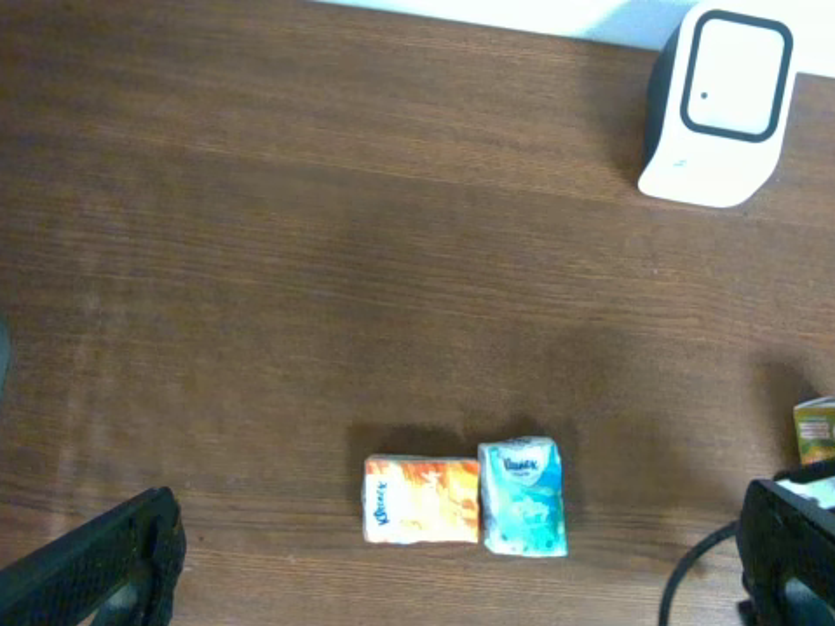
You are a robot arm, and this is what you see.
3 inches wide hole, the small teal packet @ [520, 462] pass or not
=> yep
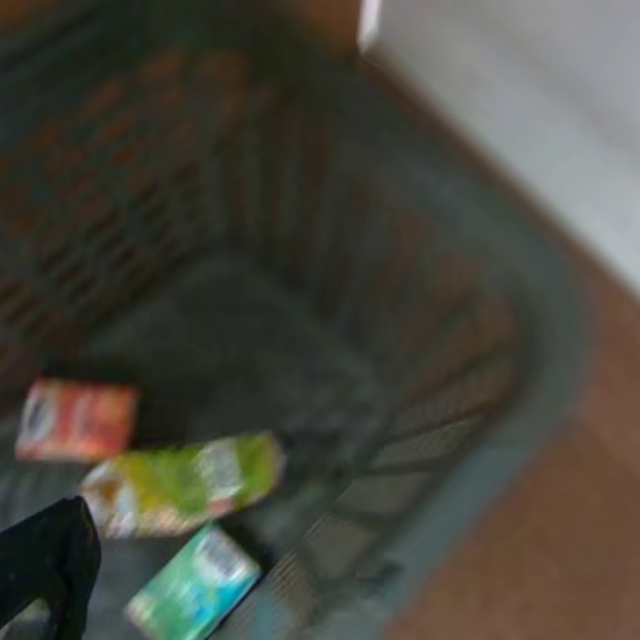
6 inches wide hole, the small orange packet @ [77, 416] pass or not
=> yep
